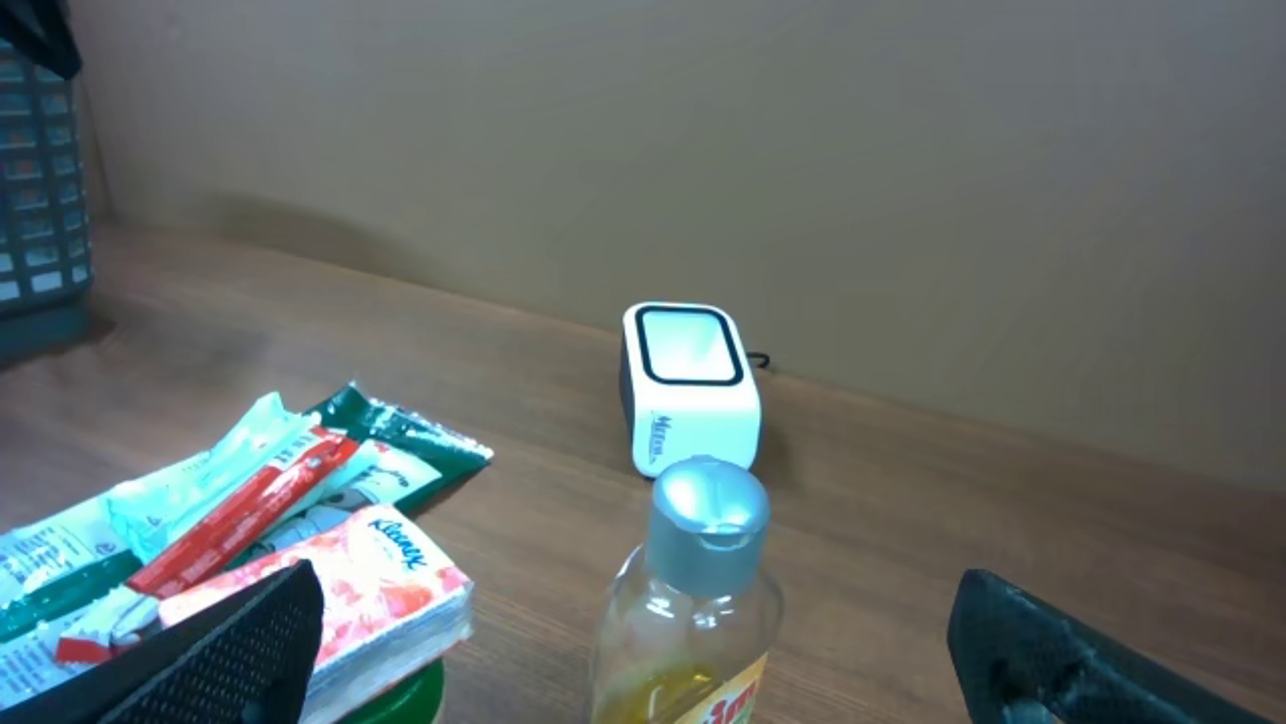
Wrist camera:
Would pulling the white box-shaped barcode scanner toward the green packet at (83,574) mean dragging it to the right in the image?
1. yes 2. no
2. no
Would a student be correct in claiming the camera is closer to the silver cap at (712,511) than to the white box-shaped barcode scanner?
1. yes 2. no
1. yes
Suppose the picture is drawn on a screen starting at its top row. Which shows up first, the silver cap at (712,511) or the white box-shaped barcode scanner?
1. the silver cap 2. the white box-shaped barcode scanner
2. the white box-shaped barcode scanner
Which side of the red-and-white packet at (222,535), left or right from the camera's view, can a gripper come in from sideways with no risk of bumping the silver cap at (712,511)?
1. right 2. left
2. left
To switch this shot from landscape to portrait, suppose you rotate it a quarter turn to the left, counterclockwise. Would the silver cap at (712,511) then sit below or above the green packet at (83,574)?
1. above 2. below
1. above
If the red-and-white packet at (222,535) were stacked directly on top of the white box-shaped barcode scanner, which way would the red-and-white packet at (222,535) have to shift sideways in the image: left or right?
1. right 2. left
1. right
